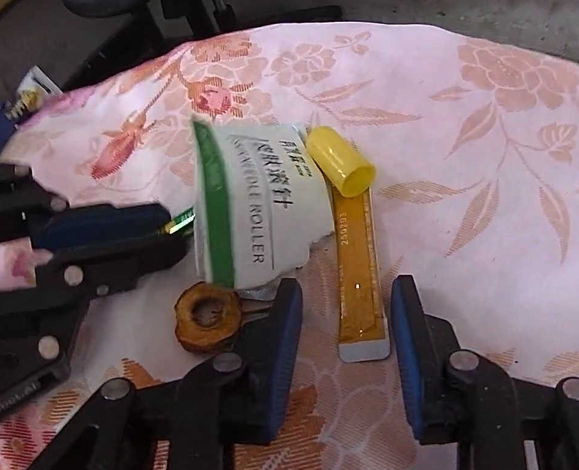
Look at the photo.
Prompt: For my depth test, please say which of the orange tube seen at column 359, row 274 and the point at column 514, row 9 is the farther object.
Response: The point at column 514, row 9 is further.

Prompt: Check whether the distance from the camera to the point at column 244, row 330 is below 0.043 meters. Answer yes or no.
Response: No.

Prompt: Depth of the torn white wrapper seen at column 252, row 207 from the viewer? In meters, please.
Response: Its depth is about 0.118 meters.

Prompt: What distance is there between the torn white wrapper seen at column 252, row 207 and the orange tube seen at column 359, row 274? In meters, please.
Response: Close to 0.040 meters.

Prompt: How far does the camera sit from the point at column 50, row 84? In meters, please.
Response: About 0.294 meters from the camera.

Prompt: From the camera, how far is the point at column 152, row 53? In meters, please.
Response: Roughly 1.301 meters from the viewpoint.

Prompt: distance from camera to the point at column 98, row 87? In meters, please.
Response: The depth is 0.259 meters.

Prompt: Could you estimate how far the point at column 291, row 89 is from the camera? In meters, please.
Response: Roughly 0.178 meters.

